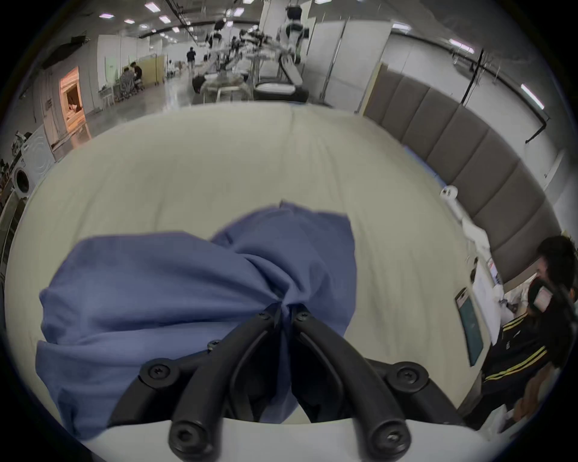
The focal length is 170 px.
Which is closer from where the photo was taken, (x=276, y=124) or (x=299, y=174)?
(x=299, y=174)

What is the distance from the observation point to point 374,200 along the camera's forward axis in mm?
258

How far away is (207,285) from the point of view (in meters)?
0.111

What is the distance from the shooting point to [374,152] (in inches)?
14.74

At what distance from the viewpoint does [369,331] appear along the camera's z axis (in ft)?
0.477

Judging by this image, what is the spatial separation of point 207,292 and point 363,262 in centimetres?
16.8

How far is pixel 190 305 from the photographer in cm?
10.1

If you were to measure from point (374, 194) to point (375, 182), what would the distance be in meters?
0.039

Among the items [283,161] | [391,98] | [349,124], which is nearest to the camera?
[283,161]

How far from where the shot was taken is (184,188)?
0.203 metres

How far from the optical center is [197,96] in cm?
195.0

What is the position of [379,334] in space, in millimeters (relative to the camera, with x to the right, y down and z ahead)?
(96, 109, 144)

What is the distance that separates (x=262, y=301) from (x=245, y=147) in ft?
0.888

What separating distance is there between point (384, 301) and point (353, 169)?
24.1 centimetres

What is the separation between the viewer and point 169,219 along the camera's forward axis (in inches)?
6.80

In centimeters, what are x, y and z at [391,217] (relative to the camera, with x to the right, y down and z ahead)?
(16.5, -2.4, 24.5)

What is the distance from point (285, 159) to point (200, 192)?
0.151 m

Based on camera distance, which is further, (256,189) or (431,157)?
(431,157)

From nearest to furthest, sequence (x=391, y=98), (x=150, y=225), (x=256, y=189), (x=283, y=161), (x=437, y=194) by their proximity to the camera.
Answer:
(x=150, y=225)
(x=256, y=189)
(x=283, y=161)
(x=437, y=194)
(x=391, y=98)

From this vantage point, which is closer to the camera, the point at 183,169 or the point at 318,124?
the point at 183,169

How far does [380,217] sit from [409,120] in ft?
2.337

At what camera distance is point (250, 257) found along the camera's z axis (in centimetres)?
12.2

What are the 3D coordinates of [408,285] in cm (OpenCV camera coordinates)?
(15.5, 7.0, 18.1)
